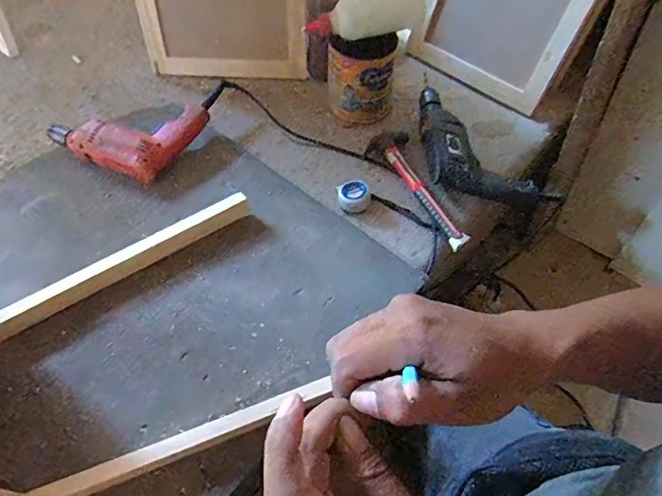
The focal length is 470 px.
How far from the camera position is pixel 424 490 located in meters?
0.47

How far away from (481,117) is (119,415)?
83.8 centimetres

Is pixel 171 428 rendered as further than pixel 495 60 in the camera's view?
No

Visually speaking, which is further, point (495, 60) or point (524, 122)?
point (495, 60)

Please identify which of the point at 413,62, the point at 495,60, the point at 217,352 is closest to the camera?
the point at 217,352

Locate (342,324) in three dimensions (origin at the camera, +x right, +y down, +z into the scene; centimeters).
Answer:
(1.6, 10.8, 65.4)

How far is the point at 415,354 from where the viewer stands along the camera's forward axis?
9.30 inches

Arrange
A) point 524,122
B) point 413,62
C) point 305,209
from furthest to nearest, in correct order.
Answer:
1. point 413,62
2. point 524,122
3. point 305,209

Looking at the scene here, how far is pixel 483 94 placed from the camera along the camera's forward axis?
0.99 m

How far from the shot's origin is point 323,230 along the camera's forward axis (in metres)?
0.76

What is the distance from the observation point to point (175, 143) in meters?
0.81

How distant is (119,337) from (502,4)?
4.233ft

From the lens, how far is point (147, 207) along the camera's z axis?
774mm

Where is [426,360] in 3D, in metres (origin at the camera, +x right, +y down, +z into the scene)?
(0.049, 0.057, 0.236)

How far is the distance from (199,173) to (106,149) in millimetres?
151

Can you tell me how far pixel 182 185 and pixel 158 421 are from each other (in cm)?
39.9

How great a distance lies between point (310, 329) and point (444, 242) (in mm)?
276

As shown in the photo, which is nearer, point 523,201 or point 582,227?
point 523,201

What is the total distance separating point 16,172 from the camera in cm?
81.1

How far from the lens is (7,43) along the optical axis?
99.8 centimetres

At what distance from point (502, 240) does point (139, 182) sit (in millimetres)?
648

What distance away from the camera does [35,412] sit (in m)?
0.57

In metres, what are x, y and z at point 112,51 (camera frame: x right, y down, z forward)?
(-0.485, -0.436, 1.047)
